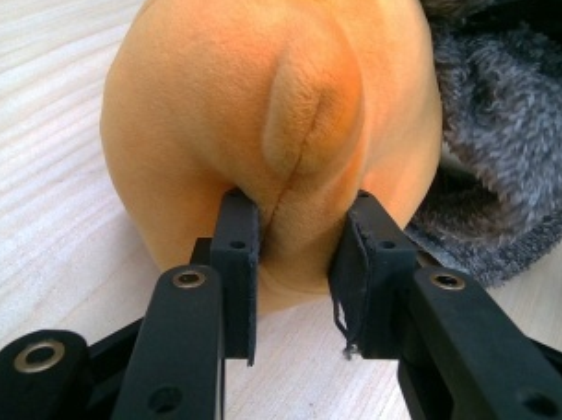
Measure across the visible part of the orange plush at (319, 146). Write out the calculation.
Real size: about 9.7 cm
Edges: (104, 146), (439, 146)
Size in the image = 439 - 104 = 335 px
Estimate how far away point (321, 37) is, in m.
0.076
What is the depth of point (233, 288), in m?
0.077
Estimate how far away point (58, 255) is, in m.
0.151
